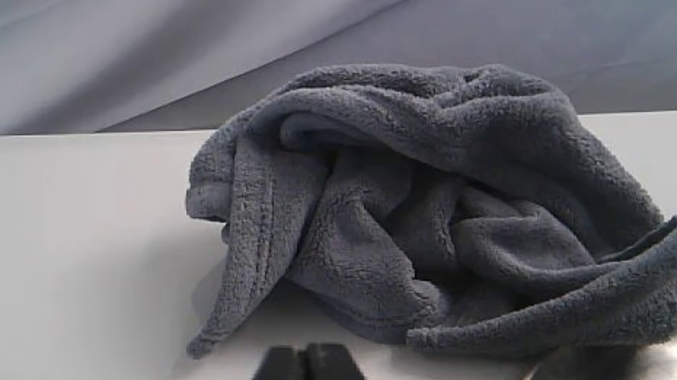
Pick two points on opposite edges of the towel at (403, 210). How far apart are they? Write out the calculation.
Actual size ≈ 28.9 cm
Opposite edges: (187, 210), (658, 210)
Apparent size = 658 − 187 = 471 px
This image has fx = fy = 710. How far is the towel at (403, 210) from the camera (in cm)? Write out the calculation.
Distance = focal length × actual size ÷ apparent size = 710 × 28.9 ÷ 471 = 43.6 cm
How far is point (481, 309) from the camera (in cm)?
41.3
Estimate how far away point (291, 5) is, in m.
1.061
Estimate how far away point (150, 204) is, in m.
0.575
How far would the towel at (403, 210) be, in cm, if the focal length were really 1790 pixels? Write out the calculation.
Distance = focal length × actual size ÷ apparent size = 1790 × 28.9 ÷ 471 = 109.8 cm
